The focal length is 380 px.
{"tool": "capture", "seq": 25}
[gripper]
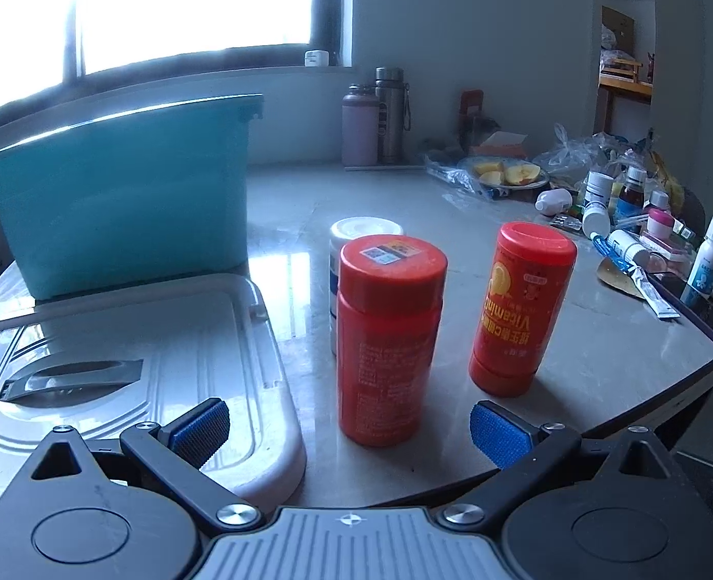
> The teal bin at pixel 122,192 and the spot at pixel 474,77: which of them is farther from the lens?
the spot at pixel 474,77
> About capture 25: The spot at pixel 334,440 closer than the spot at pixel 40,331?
yes
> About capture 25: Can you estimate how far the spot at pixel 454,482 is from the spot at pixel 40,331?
34.3 centimeters
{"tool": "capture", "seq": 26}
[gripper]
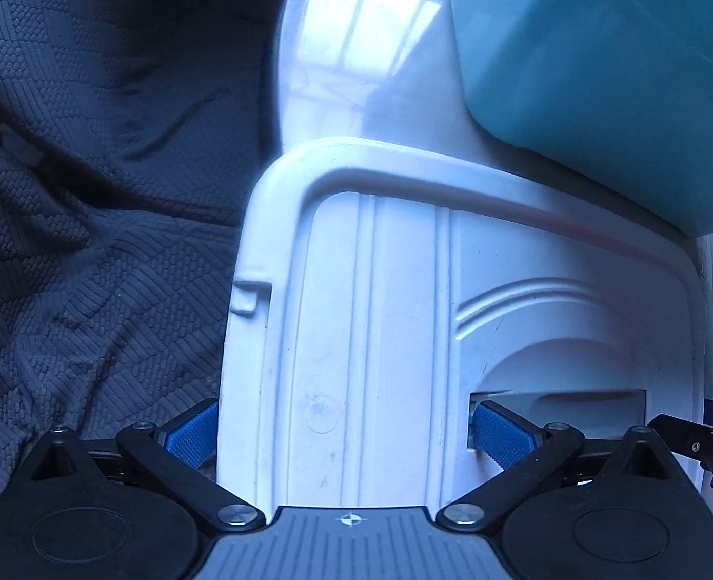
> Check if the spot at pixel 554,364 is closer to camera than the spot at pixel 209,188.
yes
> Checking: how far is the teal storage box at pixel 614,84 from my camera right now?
14.0 centimeters
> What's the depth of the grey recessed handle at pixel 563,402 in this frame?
16.5 centimeters
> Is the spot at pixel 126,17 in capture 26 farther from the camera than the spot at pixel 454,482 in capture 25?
yes
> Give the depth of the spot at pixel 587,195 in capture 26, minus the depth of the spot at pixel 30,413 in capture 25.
5.6 centimeters
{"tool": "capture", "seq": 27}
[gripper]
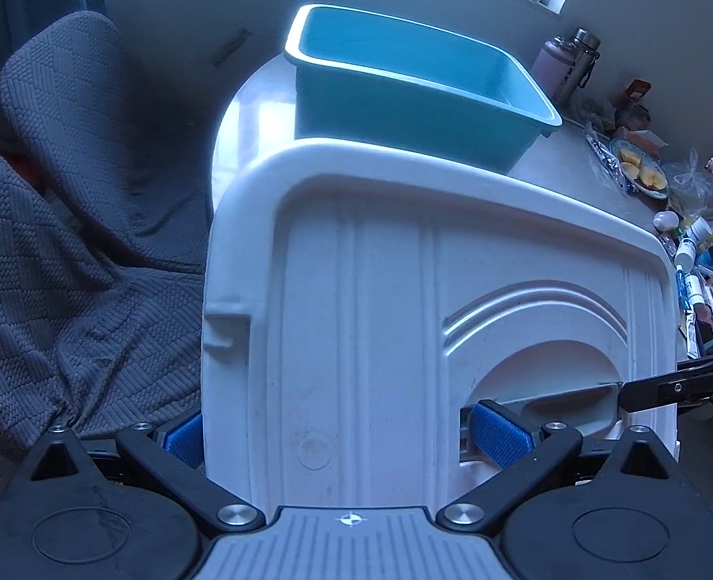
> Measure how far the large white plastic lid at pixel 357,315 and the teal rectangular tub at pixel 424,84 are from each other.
29.2 centimeters
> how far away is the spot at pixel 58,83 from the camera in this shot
47.1 centimeters
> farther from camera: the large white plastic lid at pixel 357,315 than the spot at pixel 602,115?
no
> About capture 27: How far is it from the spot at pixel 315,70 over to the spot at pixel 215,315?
29.9 centimeters
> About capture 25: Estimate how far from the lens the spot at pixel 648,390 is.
23.4 centimeters
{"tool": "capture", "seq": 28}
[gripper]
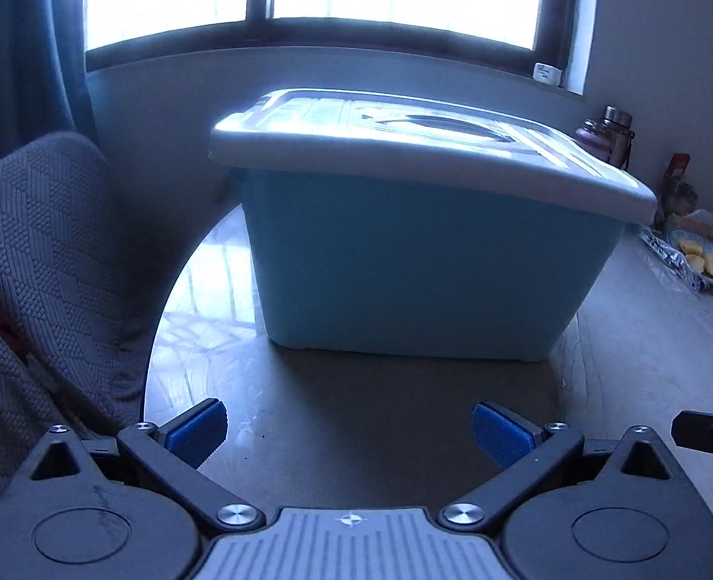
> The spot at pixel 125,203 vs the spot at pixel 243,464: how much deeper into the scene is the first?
49.2 centimeters
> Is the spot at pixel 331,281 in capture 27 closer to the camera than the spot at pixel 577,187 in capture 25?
yes
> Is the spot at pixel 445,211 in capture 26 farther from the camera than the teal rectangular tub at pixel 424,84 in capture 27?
no
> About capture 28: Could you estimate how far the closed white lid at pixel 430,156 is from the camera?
19.1 centimeters
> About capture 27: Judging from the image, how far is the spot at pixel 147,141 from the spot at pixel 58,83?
30.6 centimeters
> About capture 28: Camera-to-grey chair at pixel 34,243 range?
47.2 centimeters
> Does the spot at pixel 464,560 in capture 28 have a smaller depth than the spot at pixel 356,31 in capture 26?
yes
